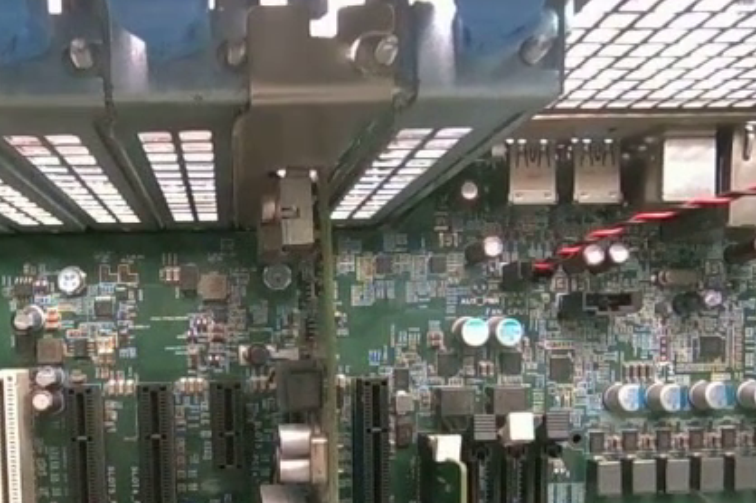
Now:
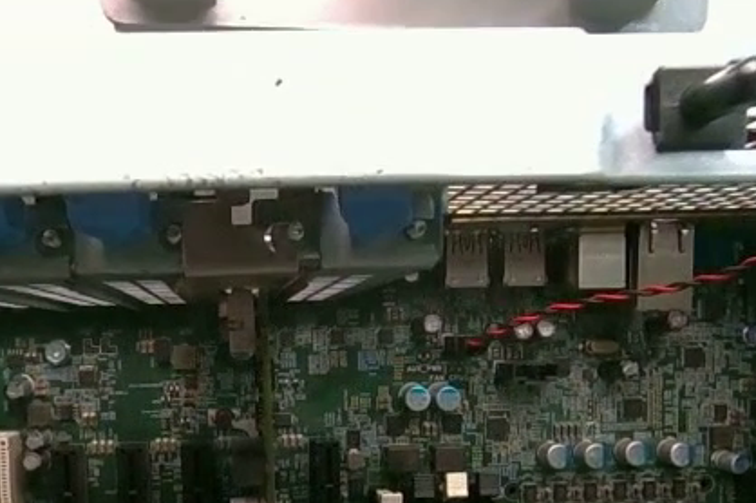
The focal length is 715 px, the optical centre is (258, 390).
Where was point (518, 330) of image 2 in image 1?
[588, 253]
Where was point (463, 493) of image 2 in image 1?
[529, 436]
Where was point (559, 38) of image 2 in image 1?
out of view
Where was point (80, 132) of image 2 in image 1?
out of view
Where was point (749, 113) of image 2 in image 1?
out of view
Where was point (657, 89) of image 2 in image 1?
out of view
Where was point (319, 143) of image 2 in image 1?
out of view
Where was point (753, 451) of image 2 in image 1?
out of view
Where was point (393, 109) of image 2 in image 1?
out of view
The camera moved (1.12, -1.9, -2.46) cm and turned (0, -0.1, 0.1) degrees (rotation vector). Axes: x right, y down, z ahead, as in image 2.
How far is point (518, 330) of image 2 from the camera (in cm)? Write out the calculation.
Same point in image 1: (588, 253)
Lens distortion: small
Corrected for the turn = (588, 253) rotated by (0, 0.1, -0.1) degrees = (589, 252)
Disparity in y = 252 - 330 = -78 px
Pixels from centre = 252 - 390 = -138 px
Depth = (focal length · move down - pixels from centre · move ahead) / disparity = (715 · (-1.9) - (-138) · (-2.46)) / (-78) = (-1358.5 - 339.48) / (-78) = -1697.98 / (-78) = 21.8 cm
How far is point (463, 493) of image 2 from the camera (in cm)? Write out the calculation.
Same point in image 1: (529, 436)
Lens distortion: small
Corrected for the turn = (529, 436) rotated by (0, 0.1, -0.1) degrees = (531, 436)
Disparity in x = 531 - 463 = 68 px
Pixels from centre = 531 - 258 = 273 px
Depth = (focal length · move right - pixels from centre · move ahead) / disparity = (715 · 1.12 - 273 · (-2.46)) / 68 = (800.8 - (-671.58)) / 68 = 1472.38 / 68 = 21.7 cm
